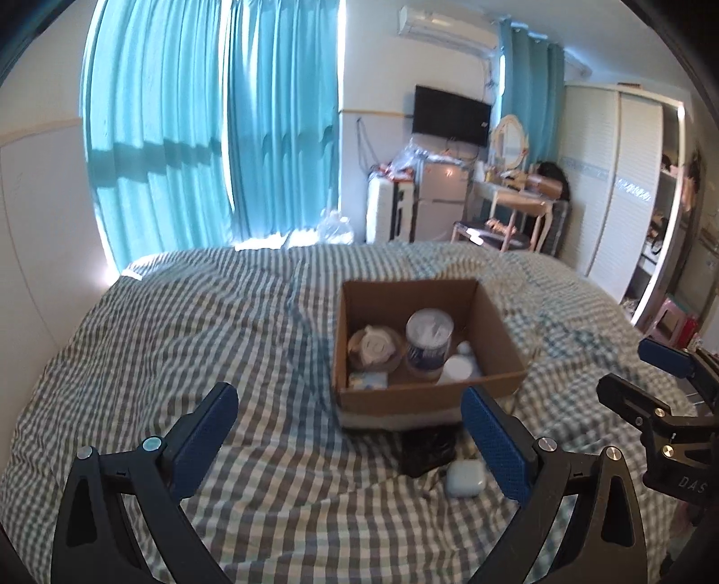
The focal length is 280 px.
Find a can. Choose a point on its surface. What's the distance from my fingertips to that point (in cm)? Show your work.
Where the fingertips would meet: pixel (348, 379), depth ≈ 13.1 cm
Can: pixel (430, 327), depth ≈ 35.2 cm
Ahead = object depth − fingertip depth = 35.2 − 13.1 = 22.1 cm
Right of the fingertips ≈ 10.7 cm
Down from the fingertips ≈ -0.9 cm
Distance = √(ahead² + right² + down²) = √(22.1² + 10.7² + (-0.9)²) = 24.6 cm
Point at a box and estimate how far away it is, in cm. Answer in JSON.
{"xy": [413, 402], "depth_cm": 27.0}
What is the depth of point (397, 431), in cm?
31.5
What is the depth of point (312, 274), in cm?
58.8
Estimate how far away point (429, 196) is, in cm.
188.3
